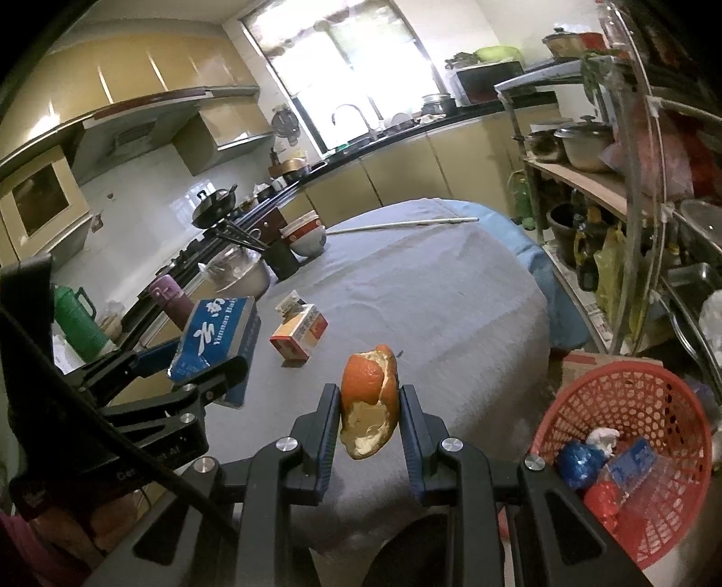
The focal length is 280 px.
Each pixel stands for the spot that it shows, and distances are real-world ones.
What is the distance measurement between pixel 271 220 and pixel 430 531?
1.425m

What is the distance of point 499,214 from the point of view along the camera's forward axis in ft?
1.615

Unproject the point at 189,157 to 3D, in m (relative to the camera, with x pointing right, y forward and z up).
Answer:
(-1.185, 1.359, 1.086)

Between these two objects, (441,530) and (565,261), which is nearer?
(441,530)

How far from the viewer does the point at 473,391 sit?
0.815ft

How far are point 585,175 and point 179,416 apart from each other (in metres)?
0.887

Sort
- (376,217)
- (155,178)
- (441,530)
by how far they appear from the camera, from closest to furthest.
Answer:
(441,530)
(376,217)
(155,178)

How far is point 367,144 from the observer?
156.2 cm

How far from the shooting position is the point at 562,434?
255 millimetres

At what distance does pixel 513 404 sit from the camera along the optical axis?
0.835ft

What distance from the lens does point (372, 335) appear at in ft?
1.270

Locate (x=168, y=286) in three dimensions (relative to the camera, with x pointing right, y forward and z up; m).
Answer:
(-0.410, 0.472, 0.066)

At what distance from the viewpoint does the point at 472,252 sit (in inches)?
16.47

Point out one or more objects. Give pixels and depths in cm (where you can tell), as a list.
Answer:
- red mesh basket (650,402)
- orange peel (370,400): 11.0 cm
- small orange carton (300,337): 41.0 cm

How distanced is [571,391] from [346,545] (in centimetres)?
29.1

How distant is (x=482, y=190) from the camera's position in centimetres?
143.8

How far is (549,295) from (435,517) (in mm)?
325

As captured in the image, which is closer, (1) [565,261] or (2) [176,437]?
(2) [176,437]
